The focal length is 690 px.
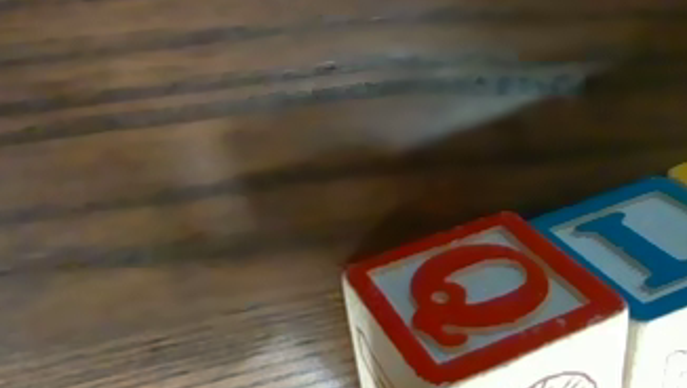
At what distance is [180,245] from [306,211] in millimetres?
18

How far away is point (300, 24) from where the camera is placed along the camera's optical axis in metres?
0.086

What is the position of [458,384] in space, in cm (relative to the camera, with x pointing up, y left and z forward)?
(-2.3, -1.4, 7.9)

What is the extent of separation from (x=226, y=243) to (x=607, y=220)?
5.9 cm

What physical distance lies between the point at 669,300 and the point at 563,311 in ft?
0.053

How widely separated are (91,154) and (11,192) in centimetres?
1.0

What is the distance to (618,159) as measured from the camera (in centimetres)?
11.5

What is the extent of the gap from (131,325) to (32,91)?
0.112 ft

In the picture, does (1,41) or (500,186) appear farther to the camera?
(500,186)

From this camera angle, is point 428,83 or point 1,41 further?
point 428,83

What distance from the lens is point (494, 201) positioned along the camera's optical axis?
10.9cm

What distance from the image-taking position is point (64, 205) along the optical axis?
8.5 cm

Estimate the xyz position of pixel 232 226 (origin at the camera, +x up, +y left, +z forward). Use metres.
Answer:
(-0.005, 0.015, 0.094)

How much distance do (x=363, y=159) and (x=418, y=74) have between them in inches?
0.55

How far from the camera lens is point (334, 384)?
0.370ft

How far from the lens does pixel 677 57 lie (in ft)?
0.362

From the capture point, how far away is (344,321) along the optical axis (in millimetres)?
108

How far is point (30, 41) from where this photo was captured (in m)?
0.077

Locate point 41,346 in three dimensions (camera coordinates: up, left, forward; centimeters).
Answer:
(-2.0, 4.0, 9.1)

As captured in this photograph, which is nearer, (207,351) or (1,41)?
(1,41)

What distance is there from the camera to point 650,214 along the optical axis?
10.6 cm
